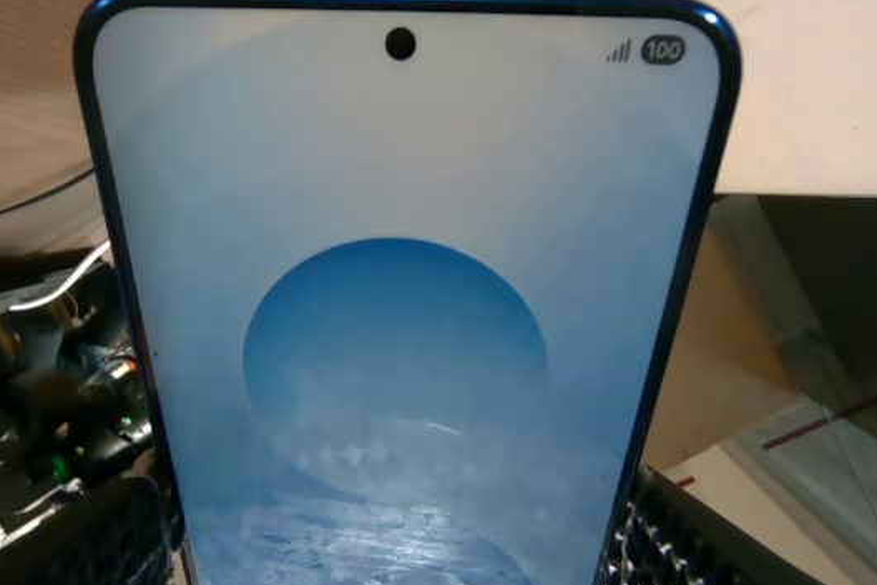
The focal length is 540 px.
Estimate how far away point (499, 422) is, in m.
0.083
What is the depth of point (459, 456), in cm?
8.6
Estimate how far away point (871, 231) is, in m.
0.677
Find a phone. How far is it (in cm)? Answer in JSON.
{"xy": [406, 172], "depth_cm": 6.7}
